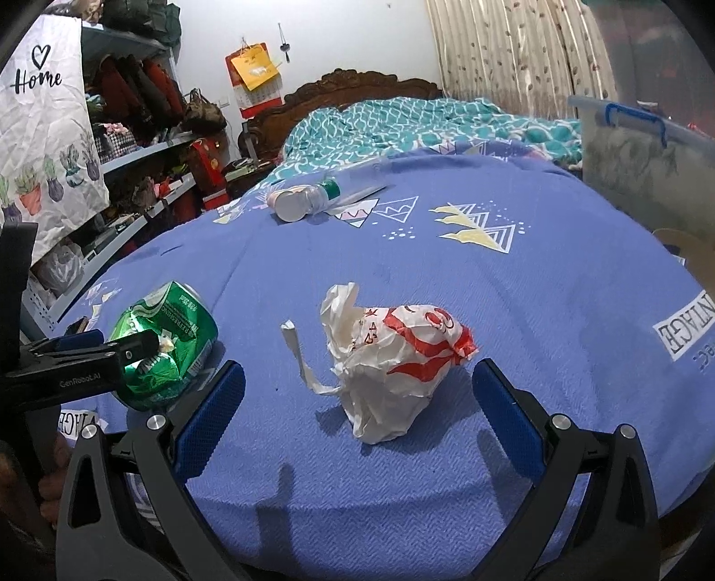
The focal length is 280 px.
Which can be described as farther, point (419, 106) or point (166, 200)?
point (419, 106)

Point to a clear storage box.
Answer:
(648,156)

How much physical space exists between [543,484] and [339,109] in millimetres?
2472

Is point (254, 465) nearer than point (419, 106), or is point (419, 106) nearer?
point (254, 465)

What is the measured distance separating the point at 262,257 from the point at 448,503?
12.38 inches

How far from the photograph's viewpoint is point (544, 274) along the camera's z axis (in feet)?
0.653

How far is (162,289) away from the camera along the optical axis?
18.9 centimetres

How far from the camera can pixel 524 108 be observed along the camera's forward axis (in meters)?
1.202

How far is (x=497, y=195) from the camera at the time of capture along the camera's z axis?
35.7cm

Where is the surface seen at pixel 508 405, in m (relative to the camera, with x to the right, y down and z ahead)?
(0.049, 0.038, 0.076)

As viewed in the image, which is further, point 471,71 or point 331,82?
point 331,82

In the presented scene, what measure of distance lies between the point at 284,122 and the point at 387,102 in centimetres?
86.4

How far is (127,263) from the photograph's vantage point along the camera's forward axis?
0.507m

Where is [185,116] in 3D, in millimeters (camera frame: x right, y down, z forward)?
(-1321, -1332, 1532)

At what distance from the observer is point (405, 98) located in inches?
73.36

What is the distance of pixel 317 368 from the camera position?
177 mm

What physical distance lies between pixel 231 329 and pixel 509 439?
0.223 m

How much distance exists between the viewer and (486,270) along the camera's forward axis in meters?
0.222
